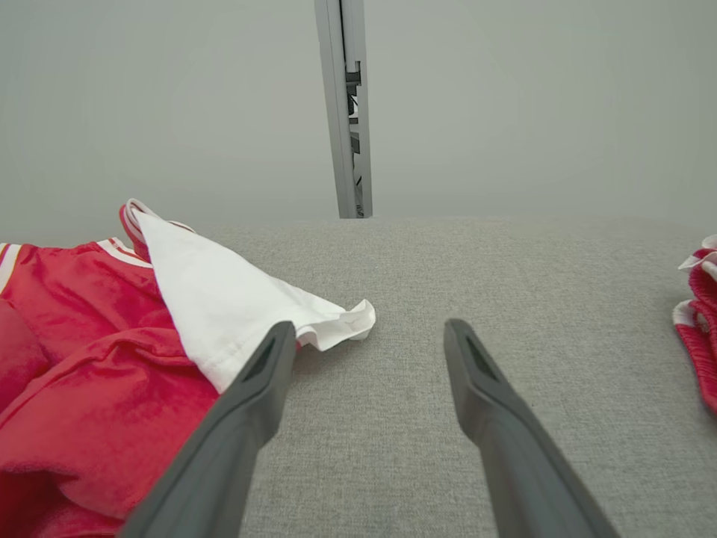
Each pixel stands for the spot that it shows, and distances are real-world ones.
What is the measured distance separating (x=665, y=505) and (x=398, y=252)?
24.4 cm

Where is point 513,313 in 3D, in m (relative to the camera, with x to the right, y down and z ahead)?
(0.105, 0.030, 0.247)

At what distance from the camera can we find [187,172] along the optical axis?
2.298 feet

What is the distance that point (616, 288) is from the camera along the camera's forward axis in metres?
0.27

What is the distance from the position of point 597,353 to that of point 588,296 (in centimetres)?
6.4

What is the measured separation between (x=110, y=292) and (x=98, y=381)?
0.429 ft

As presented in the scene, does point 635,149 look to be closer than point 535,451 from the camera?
No

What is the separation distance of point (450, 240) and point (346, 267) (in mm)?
110

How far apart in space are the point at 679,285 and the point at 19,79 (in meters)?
0.96

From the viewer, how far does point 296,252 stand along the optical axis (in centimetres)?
34.3

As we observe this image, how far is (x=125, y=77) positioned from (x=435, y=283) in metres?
0.65

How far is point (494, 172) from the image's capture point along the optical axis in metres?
0.67

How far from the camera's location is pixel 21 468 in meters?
0.12

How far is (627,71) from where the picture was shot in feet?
1.85

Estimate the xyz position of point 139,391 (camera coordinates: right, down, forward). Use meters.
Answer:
(-0.097, 0.054, 0.160)

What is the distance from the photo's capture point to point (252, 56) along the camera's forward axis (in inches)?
23.53

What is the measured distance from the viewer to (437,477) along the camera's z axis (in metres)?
0.15

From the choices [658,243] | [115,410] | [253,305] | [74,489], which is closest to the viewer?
[74,489]

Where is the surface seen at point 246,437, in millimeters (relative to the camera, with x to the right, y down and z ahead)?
(-23, 34, 71)

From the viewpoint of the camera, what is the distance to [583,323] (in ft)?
0.78

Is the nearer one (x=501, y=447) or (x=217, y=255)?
(x=501, y=447)

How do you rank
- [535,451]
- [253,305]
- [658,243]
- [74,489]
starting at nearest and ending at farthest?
[535,451], [74,489], [253,305], [658,243]
